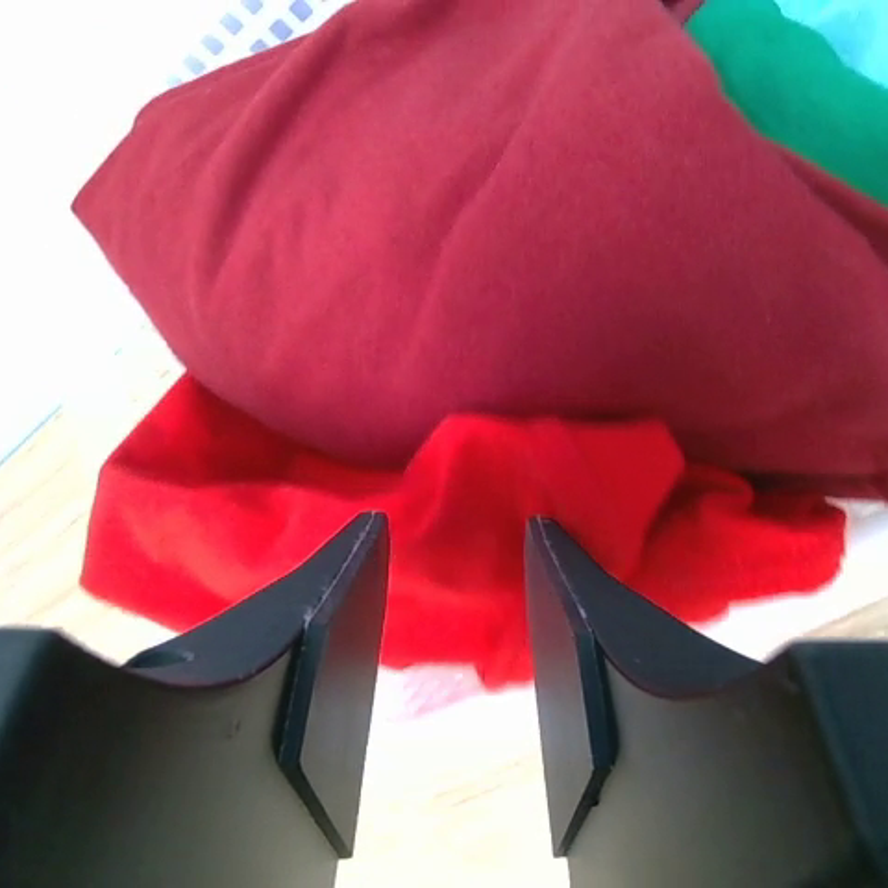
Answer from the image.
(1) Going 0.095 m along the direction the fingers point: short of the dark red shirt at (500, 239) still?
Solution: no
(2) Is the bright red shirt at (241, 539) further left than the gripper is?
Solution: yes
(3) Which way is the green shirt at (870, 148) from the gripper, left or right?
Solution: right
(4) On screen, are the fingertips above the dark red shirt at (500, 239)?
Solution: no
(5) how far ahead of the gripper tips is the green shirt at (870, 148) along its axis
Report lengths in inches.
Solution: 1.6 in
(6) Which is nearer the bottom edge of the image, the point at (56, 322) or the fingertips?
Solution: the fingertips
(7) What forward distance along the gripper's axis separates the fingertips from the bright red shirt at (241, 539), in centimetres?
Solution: 2.3 cm
